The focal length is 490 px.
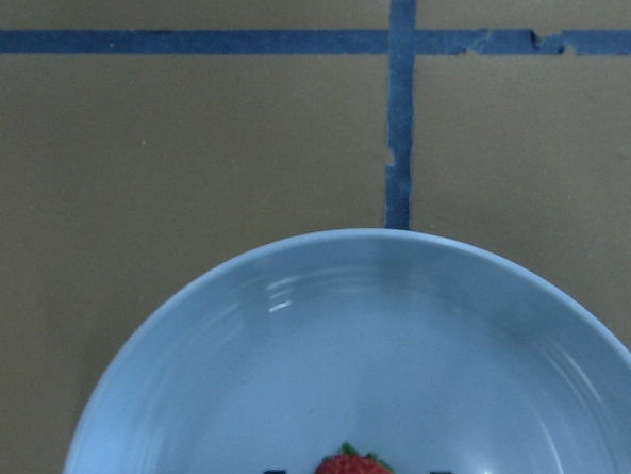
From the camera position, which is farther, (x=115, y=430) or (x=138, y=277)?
(x=138, y=277)

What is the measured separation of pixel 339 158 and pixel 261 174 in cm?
3.0

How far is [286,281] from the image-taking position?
0.165 m

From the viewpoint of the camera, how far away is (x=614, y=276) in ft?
0.563

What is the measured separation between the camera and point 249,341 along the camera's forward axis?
0.174m

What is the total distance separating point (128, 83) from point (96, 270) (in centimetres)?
7.2

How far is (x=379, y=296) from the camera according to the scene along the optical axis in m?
0.171

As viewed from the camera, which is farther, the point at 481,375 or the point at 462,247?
the point at 481,375

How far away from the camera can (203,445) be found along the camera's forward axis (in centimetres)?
17.6

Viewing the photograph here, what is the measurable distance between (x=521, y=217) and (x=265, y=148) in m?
0.096

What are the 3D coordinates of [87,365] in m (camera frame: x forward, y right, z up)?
(0.186, -0.086, -0.048)

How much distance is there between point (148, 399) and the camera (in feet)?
0.549

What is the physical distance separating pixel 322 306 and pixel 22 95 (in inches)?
5.63

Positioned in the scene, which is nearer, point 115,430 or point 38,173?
point 115,430

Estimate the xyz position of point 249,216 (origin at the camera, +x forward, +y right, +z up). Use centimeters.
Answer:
(18.3, -2.5, 0.8)

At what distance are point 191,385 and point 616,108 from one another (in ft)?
0.589

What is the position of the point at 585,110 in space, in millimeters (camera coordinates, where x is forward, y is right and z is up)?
(175, 97, 45)

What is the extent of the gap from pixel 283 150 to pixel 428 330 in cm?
8.3

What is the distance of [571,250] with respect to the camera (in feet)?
0.568

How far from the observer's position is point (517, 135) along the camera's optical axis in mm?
176

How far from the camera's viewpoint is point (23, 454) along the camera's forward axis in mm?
186
